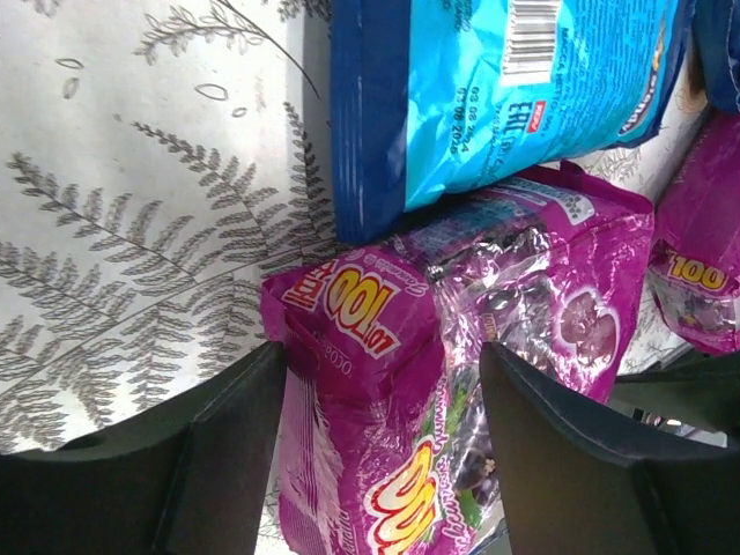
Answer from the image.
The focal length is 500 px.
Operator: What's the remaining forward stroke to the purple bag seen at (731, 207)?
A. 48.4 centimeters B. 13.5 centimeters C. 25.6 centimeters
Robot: B
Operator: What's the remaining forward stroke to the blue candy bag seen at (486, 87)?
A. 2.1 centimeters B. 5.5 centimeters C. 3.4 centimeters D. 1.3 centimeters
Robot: B
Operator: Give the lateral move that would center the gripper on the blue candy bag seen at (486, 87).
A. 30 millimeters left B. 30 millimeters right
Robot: B
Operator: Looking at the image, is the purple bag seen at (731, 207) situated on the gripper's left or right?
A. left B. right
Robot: B
